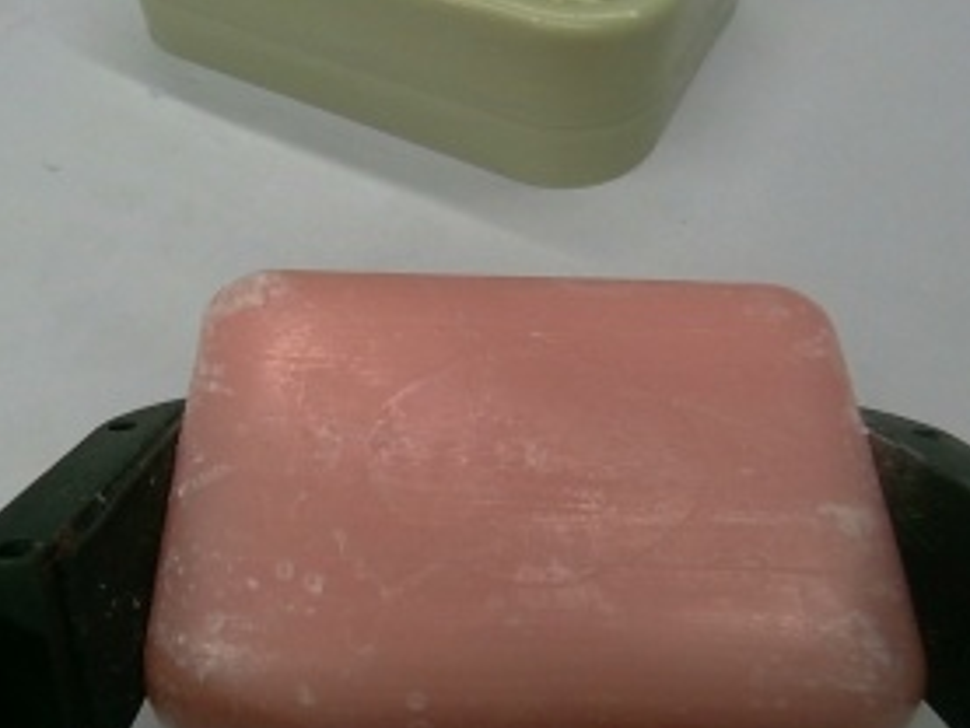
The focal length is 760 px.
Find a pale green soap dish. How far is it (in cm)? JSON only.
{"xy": [527, 82], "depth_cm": 13.5}
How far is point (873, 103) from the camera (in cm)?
15.5
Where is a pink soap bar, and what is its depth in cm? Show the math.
Location: (527, 533)
Edge pixels: (172, 506), (886, 521)
Apparent size = √((886 - 172)² + (521 - 506)²) = 714 px
Physical size ≈ 7.0 cm
Depth = focal length · physical size / apparent size = 760 · 7.0 / 714 = 7.5 cm
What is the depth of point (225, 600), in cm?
6.9
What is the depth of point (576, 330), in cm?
8.3
